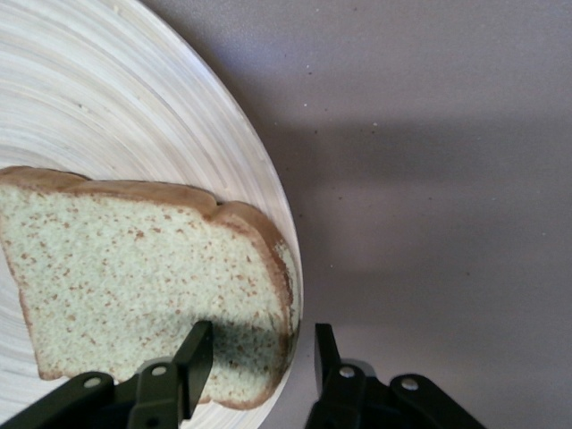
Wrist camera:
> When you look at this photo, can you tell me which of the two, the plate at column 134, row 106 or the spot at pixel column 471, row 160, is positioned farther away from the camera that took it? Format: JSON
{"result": "spot at pixel column 471, row 160"}
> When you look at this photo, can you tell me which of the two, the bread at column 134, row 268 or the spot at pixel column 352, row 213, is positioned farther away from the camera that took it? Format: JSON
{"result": "spot at pixel column 352, row 213"}
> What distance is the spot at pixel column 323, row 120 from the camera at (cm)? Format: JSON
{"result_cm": 16.4}
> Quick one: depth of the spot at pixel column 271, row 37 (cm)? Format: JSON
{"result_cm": 15.3}
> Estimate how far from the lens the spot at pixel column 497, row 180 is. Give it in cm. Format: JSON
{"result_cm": 17.1}
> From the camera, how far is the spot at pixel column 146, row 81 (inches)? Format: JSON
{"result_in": 5.1}
